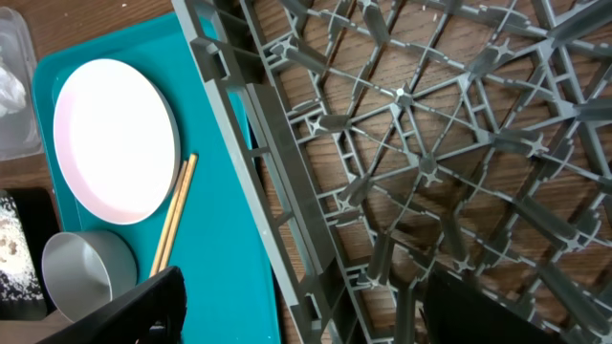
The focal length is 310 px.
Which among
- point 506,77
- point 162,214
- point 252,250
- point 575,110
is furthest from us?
point 162,214

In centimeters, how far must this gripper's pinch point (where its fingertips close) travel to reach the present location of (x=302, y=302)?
13.4

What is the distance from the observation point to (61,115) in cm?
37.6

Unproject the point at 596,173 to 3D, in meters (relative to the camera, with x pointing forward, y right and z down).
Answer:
(0.212, 0.202, 0.002)

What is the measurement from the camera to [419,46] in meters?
0.215

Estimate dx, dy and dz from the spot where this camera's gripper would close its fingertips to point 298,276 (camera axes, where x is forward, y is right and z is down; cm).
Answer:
(22.1, -0.4, 7.3)

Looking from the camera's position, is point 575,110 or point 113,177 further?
point 113,177

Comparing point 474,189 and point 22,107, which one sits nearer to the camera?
point 474,189

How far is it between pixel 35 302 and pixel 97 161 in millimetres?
266

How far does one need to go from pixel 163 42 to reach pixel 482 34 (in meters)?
0.301

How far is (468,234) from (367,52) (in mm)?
169

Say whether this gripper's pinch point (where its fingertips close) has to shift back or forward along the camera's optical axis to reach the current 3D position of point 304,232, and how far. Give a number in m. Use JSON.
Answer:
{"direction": "forward", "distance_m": 0.145}

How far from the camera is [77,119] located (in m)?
0.379

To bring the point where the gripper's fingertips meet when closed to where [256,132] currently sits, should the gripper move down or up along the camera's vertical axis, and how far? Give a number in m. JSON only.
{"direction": "up", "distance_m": 0.064}

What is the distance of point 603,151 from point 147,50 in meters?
0.414

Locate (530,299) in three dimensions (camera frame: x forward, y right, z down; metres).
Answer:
(0.226, 0.167, 0.095)

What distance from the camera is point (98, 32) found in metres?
0.359

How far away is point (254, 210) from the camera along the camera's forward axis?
20.5 centimetres

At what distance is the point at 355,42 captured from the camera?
25.9 centimetres

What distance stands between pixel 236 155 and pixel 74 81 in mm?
292

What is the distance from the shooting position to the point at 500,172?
0.241 metres

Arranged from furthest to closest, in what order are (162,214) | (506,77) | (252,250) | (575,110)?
(162,214) → (252,250) → (506,77) → (575,110)

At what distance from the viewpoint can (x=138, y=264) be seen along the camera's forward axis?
391 mm

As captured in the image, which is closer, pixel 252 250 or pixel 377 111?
pixel 377 111

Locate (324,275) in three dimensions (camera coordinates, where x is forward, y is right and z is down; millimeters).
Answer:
(251, 17, 85)

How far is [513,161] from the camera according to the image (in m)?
0.237

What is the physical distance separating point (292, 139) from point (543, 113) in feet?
0.621
